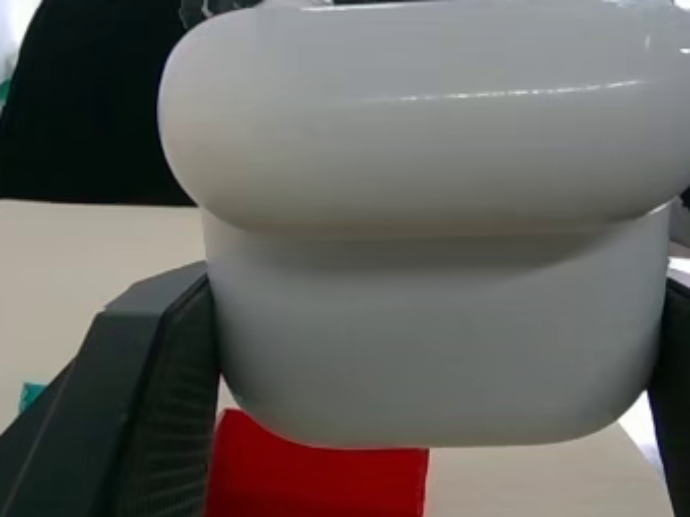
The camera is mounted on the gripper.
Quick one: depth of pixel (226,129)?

7.5 cm

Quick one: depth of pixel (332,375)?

8.7 cm

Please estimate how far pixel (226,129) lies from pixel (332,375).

2.9 cm

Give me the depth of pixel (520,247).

8.1 cm

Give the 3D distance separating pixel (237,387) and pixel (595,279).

4.2 cm

